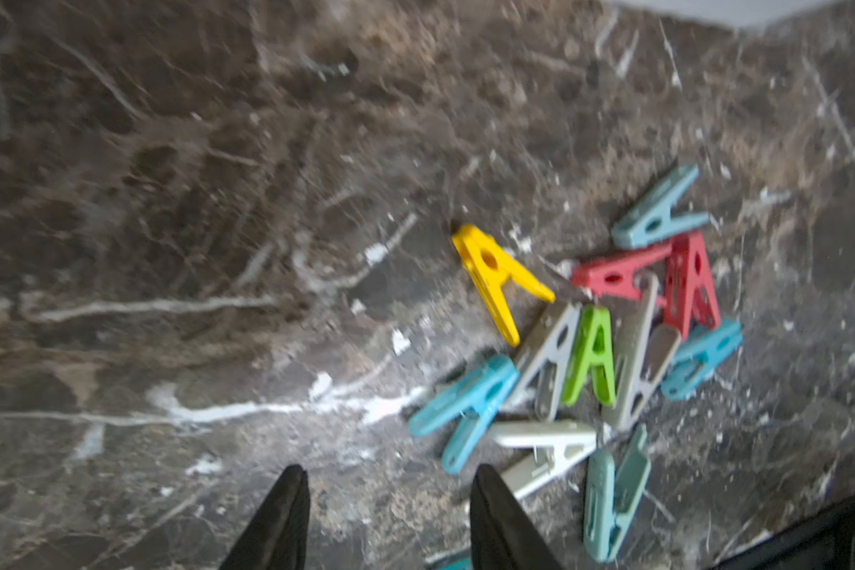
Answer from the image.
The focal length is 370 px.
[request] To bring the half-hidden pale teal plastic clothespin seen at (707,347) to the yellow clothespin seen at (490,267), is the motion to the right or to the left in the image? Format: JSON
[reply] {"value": "left"}
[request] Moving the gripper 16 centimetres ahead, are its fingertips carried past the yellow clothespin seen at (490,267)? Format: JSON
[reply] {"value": true}
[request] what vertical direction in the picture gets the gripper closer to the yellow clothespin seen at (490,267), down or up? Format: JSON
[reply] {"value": "up"}
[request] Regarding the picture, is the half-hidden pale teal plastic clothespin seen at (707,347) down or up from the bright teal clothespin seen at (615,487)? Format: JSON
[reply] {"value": "up"}
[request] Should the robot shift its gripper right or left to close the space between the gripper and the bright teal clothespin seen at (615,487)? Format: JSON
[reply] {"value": "right"}
